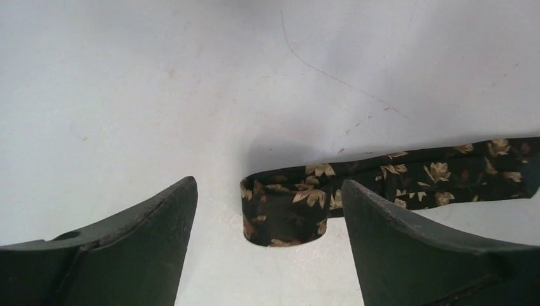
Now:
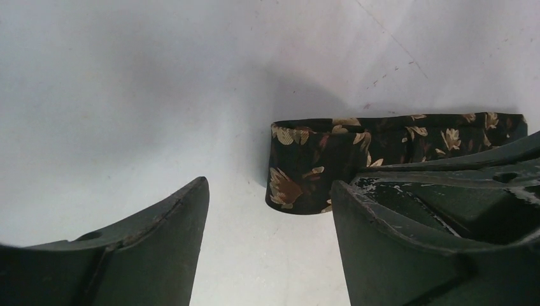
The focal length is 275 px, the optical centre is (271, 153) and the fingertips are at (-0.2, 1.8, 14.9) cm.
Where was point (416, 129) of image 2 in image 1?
[390, 168]
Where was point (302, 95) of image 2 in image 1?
[278, 150]
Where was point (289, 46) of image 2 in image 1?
[262, 117]
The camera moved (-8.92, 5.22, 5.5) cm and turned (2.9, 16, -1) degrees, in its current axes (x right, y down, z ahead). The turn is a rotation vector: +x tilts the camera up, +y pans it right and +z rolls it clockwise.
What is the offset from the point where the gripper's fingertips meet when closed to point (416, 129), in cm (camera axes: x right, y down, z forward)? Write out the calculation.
Match in image 1: (390, 168)
Lens distortion: small
Corrected for the turn = (390, 168) rotated by (-2.9, -16, 1) degrees = (307, 182)
Disparity in x = 307 - 416 = -109 px
Pixels from centre = 307 - 271 = 36 px
Depth = (focal length * move right - pixels from centre * move ahead) / disparity = (275 * (-8.92) - 36 * 5.5) / (-109) = (-2453 - 198) / (-109) = -2651 / (-109) = 24.3 cm
Right of the camera = (x - centre x) * depth / focal length = (416 - 271) * 24.3 / 275 = 12.8 cm
Down from the camera = (y - centre y) * depth / focal length = (129 - 153) * 24.3 / 275 = -2.1 cm
From the fingertips = (right, down, depth) - fingertips = (12.8, -2.1, 24.3) - (-0.2, 1.8, 14.9) = (13.0, -3.9, 9.4) cm
If I closed now, would that point be between the fingertips? no
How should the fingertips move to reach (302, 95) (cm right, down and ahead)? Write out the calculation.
Match in image 1: (278, 150)
Lens distortion: small
Corrected for the turn = (278, 150) rotated by (-2.9, -16, 1) degrees = (200, 164)
Disparity in x = 200 - 302 = -102 px
Pixels from centre = 200 - 271 = -71 px
Depth = (focal length * move right - pixels from centre * move ahead) / disparity = (275 * (-8.92) - (-71) * 5.5) / (-102) = (-2453 - (-390.5)) / (-102) = -2062.5 / (-102) = 20.2 cm
Right of the camera = (x - centre x) * depth / focal length = (302 - 271) * 20.2 / 275 = 2.3 cm
Down from the camera = (y - centre y) * depth / focal length = (95 - 153) * 20.2 / 275 = -4.3 cm
From the fingertips = (right, down, depth) - fingertips = (2.3, -4.3, 20.2) - (-0.2, 1.8, 14.9) = (2.5, -6.1, 5.3) cm
If I closed now, would that point be between the fingertips? no
